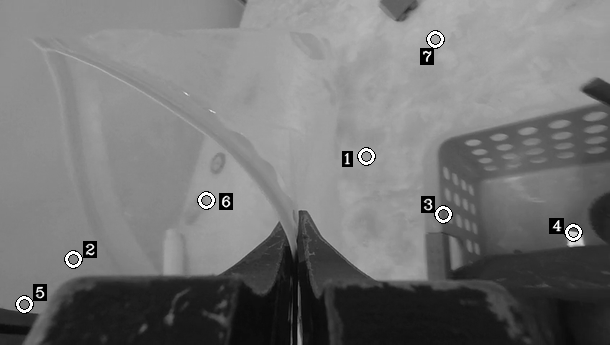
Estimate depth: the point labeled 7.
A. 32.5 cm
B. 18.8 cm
A
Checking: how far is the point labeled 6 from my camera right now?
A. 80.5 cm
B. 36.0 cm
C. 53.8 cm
C
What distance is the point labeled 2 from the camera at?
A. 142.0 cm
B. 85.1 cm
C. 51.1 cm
C
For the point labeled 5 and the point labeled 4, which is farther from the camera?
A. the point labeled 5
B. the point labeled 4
A
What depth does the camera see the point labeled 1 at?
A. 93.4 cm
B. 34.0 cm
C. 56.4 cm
B
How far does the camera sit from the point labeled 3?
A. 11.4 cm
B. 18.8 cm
B
